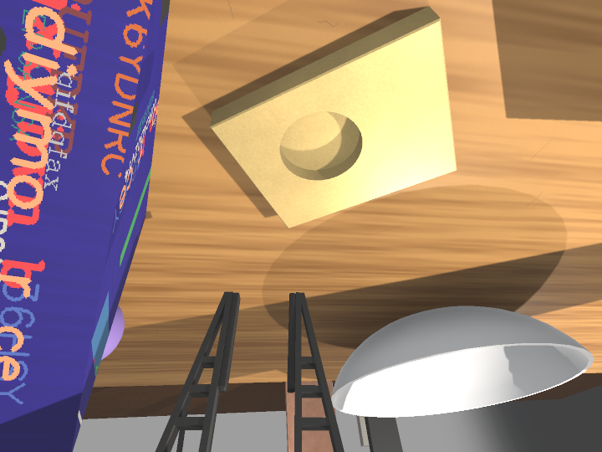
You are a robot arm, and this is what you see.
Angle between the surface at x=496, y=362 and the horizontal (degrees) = 44 deg
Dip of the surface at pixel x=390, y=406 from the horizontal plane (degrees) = 66 deg
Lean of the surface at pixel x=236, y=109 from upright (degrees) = 1 deg
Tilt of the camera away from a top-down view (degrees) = 50 deg
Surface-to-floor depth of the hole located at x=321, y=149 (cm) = 0.6 cm
